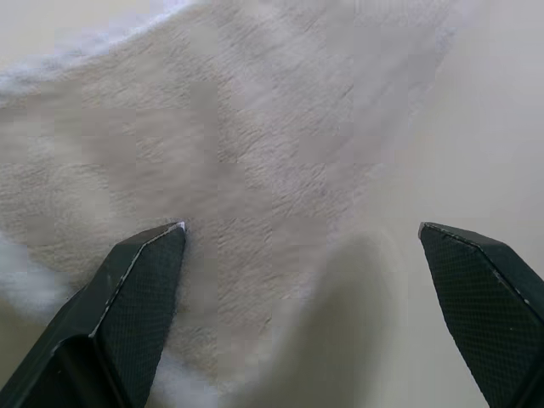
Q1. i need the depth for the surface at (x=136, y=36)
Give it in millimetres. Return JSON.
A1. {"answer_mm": 128}

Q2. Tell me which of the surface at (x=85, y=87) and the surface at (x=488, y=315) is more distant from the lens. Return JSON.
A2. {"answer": "surface at (x=85, y=87)"}

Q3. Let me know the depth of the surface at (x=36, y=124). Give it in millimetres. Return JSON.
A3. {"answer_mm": 105}

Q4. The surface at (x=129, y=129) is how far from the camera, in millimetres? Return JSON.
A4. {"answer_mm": 111}

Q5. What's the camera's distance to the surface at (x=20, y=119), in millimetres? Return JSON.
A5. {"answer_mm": 105}

